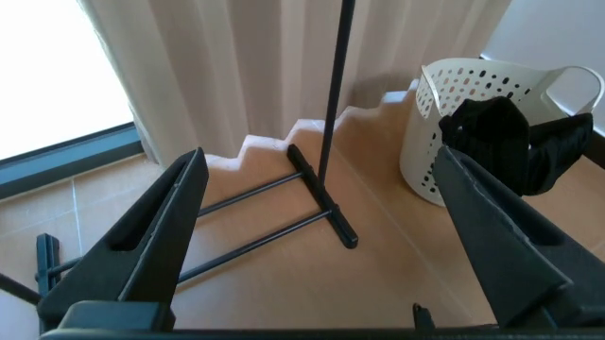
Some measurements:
Q: Can you tell me whether the spot at pixel column 379, row 120 or the spot at pixel column 35, row 204 is closer to the camera?
A: The spot at pixel column 35, row 204
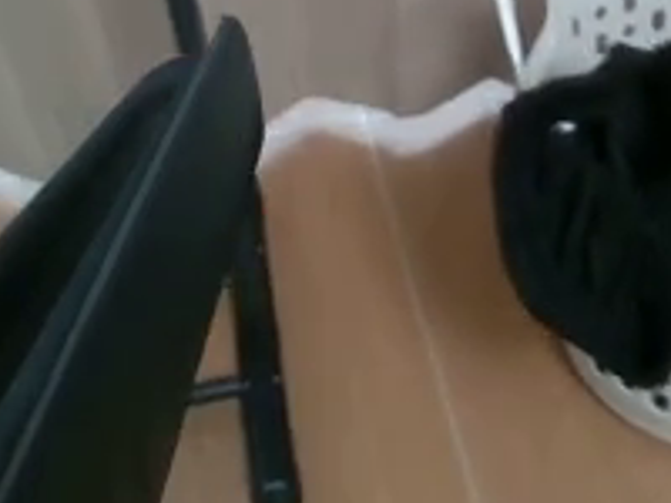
Q: Can you tell me whether the spot at pixel column 347, row 202 or the spot at pixel column 306, row 434 is closer to the camera?
A: The spot at pixel column 306, row 434
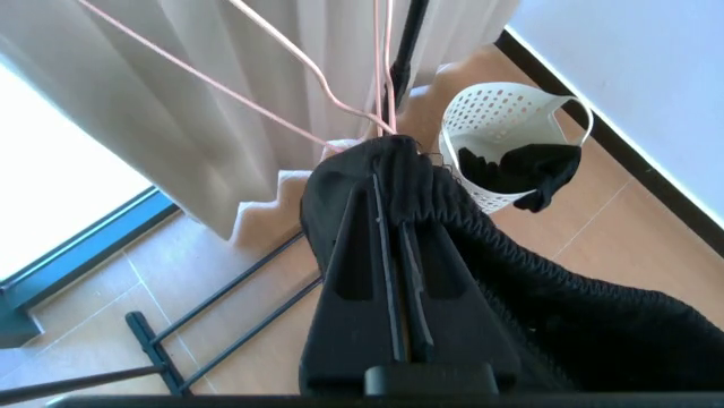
Q: Can you tell me whether the spot at pixel column 283, row 88 or the spot at pixel column 79, row 100 is closer to the camera?
A: The spot at pixel column 79, row 100
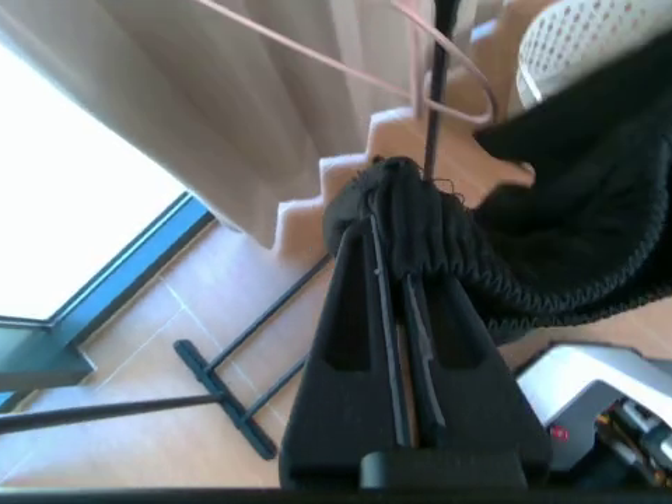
Q: Can you tell me whether the spot at pixel column 608, row 444 or the spot at pixel column 18, row 305 is closer to the camera?
A: The spot at pixel column 608, row 444
